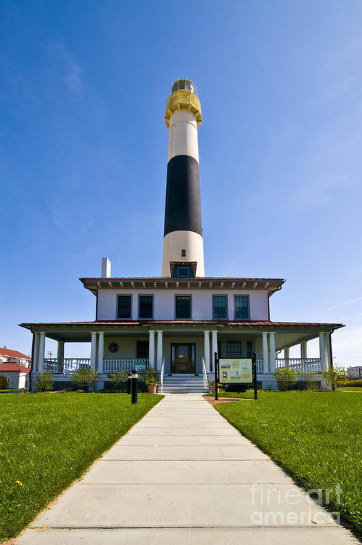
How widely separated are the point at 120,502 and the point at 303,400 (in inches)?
470

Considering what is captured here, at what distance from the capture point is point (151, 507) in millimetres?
3645

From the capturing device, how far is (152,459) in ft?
18.4

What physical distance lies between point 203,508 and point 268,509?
586 millimetres

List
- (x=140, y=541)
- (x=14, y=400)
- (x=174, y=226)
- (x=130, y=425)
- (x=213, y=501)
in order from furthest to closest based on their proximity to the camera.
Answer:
(x=174, y=226)
(x=14, y=400)
(x=130, y=425)
(x=213, y=501)
(x=140, y=541)

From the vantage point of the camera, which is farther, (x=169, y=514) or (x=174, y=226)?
(x=174, y=226)

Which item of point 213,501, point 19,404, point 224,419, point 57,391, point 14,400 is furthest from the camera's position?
point 57,391

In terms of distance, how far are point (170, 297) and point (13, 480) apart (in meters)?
23.0

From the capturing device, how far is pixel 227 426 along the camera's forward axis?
876 centimetres

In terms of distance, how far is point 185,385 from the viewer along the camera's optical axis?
2172 centimetres

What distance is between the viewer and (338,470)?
178 inches

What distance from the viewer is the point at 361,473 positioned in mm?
4406

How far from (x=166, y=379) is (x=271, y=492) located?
1895cm

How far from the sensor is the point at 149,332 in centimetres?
2356

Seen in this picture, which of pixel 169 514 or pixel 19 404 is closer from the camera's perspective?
pixel 169 514

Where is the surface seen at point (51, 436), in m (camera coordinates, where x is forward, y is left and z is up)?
(6.79, 2.17, -2.75)

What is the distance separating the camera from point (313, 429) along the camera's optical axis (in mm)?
7508

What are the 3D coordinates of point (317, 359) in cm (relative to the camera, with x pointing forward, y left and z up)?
(2520, -854, -541)

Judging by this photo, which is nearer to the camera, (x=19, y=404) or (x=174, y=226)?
(x=19, y=404)

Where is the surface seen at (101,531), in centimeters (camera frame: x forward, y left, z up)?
(316, 62, -202)

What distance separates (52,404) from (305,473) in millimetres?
9744

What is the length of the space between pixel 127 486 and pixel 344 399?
509 inches

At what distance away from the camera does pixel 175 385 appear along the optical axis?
70.6 ft
